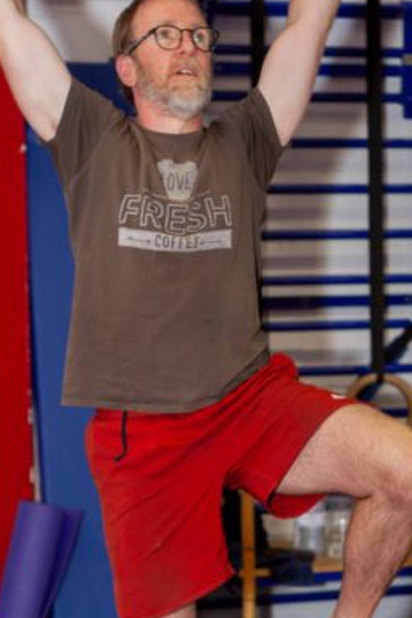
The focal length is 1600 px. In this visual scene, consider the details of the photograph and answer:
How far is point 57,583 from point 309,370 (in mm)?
1186

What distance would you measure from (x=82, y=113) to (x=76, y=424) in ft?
5.77

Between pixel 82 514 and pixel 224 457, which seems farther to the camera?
pixel 82 514

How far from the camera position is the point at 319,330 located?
5.50m

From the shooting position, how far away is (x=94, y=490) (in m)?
4.90

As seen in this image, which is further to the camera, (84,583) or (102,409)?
(84,583)

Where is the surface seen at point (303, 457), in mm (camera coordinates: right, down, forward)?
(194, 296, 3180)

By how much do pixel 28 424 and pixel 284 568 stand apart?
3.02 ft

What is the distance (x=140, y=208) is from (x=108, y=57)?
2092mm

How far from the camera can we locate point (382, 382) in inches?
209

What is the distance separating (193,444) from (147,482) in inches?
4.8

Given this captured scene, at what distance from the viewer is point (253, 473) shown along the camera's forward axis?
3250mm

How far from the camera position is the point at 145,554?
325 cm

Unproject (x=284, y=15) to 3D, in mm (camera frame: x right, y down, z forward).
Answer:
(264, -987, 5448)

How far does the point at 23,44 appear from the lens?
3.29m

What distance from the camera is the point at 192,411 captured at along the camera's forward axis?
3.25 metres

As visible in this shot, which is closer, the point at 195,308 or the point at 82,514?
the point at 195,308

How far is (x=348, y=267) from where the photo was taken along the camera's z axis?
5.57 meters

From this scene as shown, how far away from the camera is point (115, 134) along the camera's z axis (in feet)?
11.0

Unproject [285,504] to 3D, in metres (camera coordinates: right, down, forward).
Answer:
(0.16, 0.40, 3.29)

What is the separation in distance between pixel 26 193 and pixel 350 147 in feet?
3.93
